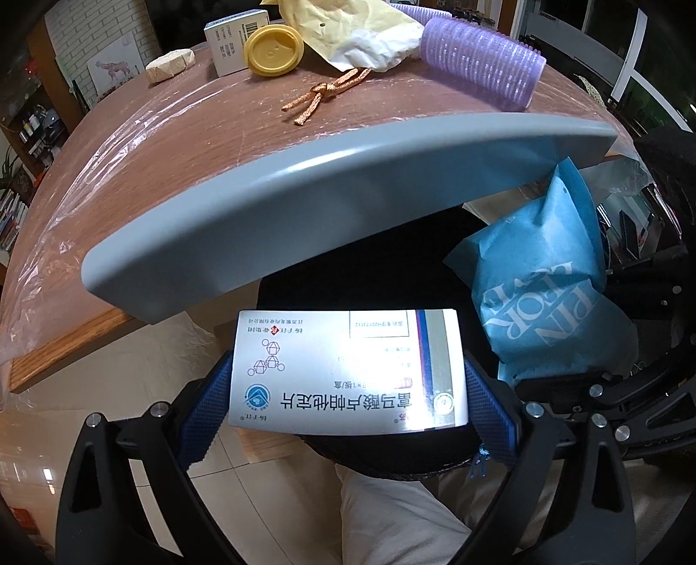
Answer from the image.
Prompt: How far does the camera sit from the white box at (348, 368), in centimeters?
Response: Approx. 9.6 centimeters

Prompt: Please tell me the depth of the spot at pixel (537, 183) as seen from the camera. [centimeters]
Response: Approx. 11.0 centimeters

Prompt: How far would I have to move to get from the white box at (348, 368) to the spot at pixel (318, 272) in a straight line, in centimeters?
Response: Approx. 12.4 centimeters

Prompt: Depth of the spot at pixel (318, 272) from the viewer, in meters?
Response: Approx. 0.211 meters

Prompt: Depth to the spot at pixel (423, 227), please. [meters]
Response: Approx. 0.231 meters

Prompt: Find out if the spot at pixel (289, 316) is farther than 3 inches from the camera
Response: Yes

